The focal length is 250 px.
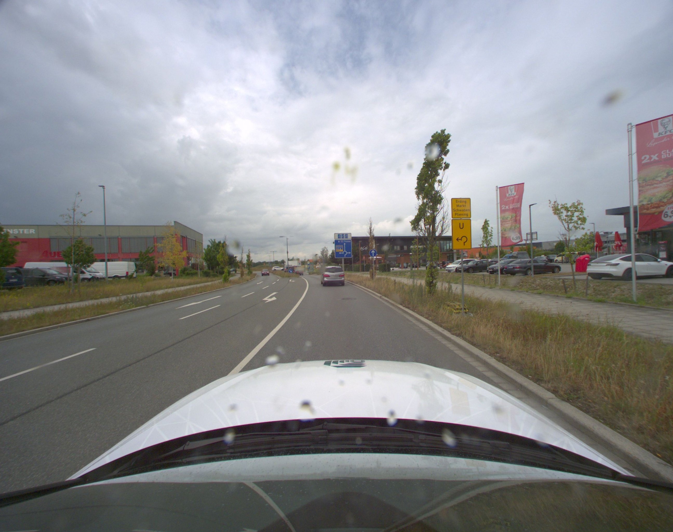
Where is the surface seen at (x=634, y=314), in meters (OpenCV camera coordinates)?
(7.01, 1.17, 6.02)

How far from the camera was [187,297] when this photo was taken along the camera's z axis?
15.6 meters

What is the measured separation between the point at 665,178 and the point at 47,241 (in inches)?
3280

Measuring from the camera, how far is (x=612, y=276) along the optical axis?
50.2 feet

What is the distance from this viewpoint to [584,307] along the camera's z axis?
23.2 feet

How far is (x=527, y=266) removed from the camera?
21938mm

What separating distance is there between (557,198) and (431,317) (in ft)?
40.9

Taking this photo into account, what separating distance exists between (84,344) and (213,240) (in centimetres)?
5459

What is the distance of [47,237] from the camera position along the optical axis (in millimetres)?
51554

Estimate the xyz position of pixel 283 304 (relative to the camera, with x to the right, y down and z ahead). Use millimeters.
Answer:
(-2400, 1641, 10455)

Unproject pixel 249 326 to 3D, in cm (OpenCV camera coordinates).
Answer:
(-240, 160, 659)

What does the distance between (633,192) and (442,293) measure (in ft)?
27.1

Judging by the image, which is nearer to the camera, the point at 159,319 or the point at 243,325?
the point at 243,325

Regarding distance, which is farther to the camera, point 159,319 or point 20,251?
point 20,251

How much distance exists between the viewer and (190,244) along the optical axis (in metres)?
62.5

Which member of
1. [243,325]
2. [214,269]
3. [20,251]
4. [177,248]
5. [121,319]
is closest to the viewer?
[243,325]

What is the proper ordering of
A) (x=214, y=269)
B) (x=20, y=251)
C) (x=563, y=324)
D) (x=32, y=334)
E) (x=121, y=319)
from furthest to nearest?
(x=214, y=269), (x=20, y=251), (x=121, y=319), (x=32, y=334), (x=563, y=324)

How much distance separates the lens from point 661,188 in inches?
356

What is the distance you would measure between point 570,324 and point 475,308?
9.42 feet

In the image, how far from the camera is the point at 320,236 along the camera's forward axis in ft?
118

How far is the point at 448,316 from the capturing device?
6.52m

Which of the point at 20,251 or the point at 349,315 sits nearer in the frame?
the point at 349,315

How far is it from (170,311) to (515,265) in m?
25.5
